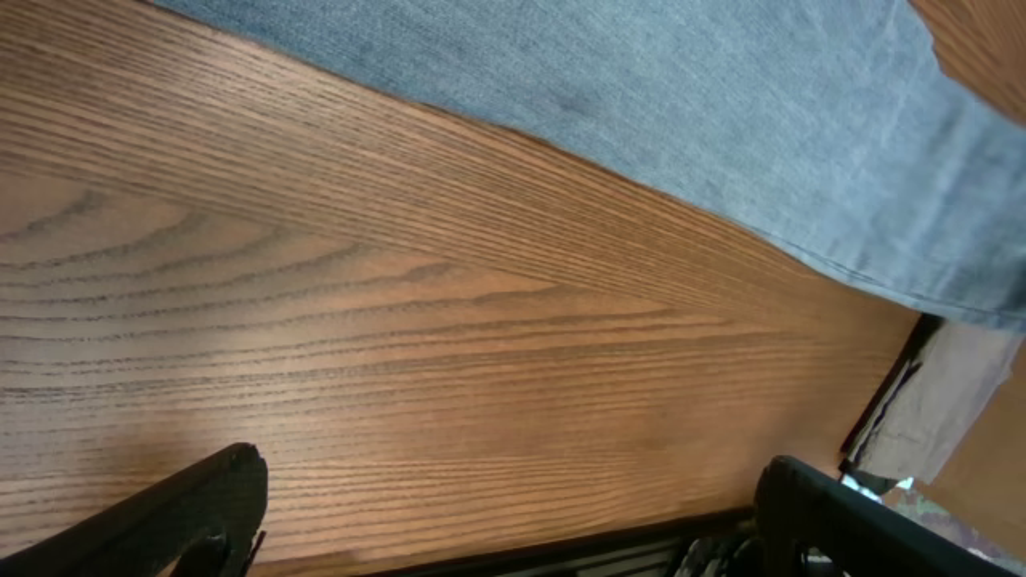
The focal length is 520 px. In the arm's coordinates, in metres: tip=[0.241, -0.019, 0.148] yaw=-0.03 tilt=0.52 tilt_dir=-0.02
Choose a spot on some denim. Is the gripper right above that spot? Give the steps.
Denim: pixel (778, 109)
Spot straight below the gripper: (325, 223)
Offset right in the image ≈ 0.285 m
Offset up in the image ≈ 0.033 m
Image right, in the arm's axes = (cos(yaw), sin(yaw)) = (cos(-0.03), sin(-0.03)) = (1.000, -0.030)
Image up, in the arm's axes = (-sin(yaw), cos(yaw)) = (0.030, 1.000)
Move = offset right * image right + offset up * image up = 0.285 * (1.000, -0.030) + 0.033 * (0.030, 1.000) = (0.286, 0.024) m
Goal = tip + move = (0.241, -0.019) + (0.286, 0.024) = (0.527, 0.005) m
Length of the move = sqrt(0.286^2 + 0.024^2) = 0.287 m
Lined up (within 0.02 m)? 0.287 >= 0.02, so no
